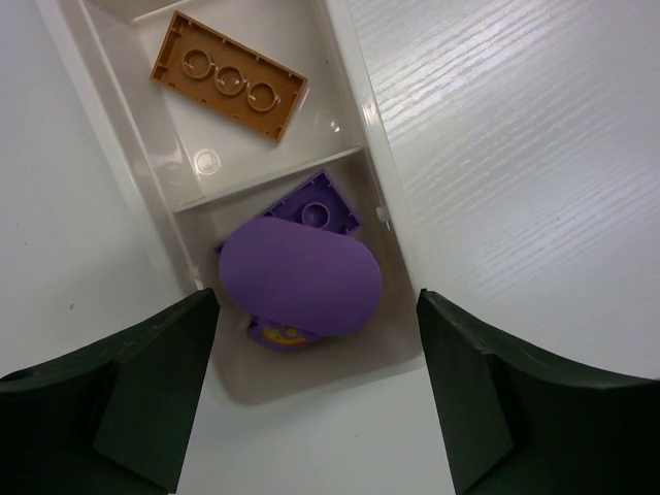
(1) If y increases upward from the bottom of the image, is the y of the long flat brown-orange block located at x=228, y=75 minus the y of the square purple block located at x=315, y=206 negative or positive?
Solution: positive
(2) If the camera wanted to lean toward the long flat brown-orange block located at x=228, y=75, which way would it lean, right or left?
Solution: left
